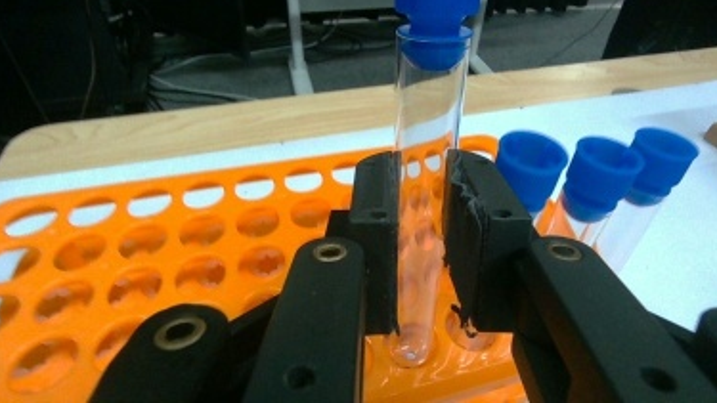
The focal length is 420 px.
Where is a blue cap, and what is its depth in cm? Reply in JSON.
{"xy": [532, 159], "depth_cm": 9.6}
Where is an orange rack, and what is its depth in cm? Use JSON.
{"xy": [121, 251], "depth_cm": 16.4}
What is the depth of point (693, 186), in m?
0.284
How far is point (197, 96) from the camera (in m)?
1.526
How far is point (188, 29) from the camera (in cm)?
158.6
